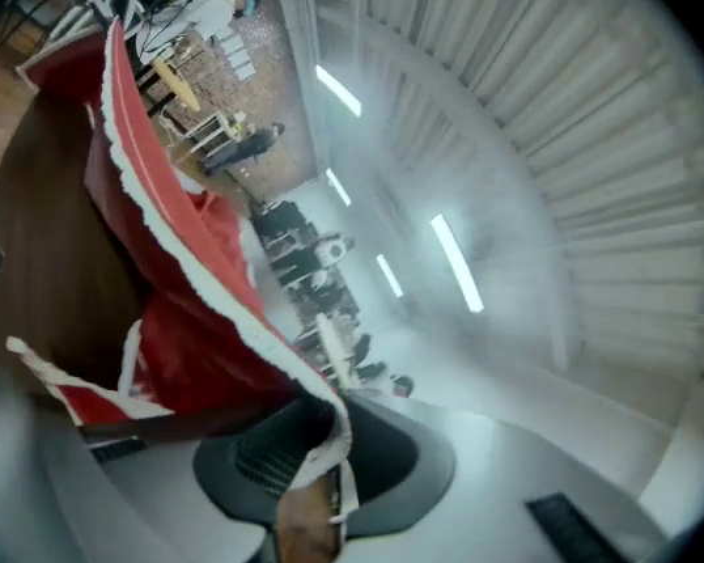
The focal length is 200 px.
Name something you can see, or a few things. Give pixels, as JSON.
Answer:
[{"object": "hem", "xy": [342, 439]}]

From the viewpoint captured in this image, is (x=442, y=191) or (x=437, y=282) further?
(x=437, y=282)

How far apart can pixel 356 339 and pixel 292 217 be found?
2.56 metres

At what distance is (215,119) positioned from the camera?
2465 millimetres

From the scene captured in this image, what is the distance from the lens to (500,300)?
2496 mm

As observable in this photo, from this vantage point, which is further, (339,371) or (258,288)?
(339,371)

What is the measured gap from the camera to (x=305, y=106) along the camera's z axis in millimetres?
3355

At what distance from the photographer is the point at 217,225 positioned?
0.59 m

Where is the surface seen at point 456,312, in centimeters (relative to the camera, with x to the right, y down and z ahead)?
(218.2, 62.6, 393.1)

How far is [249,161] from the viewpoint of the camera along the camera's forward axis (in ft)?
13.24

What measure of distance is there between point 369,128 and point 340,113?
100.9 centimetres

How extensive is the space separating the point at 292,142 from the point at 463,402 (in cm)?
618.5

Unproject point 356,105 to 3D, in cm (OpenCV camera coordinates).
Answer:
(12.0, -222.0, 203.7)

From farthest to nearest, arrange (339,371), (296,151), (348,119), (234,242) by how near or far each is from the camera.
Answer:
(296,151) → (348,119) → (339,371) → (234,242)

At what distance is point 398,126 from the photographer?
2.48 m

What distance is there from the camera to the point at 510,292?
2239 mm

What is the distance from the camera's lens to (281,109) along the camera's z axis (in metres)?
3.19

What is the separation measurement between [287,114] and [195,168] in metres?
2.33
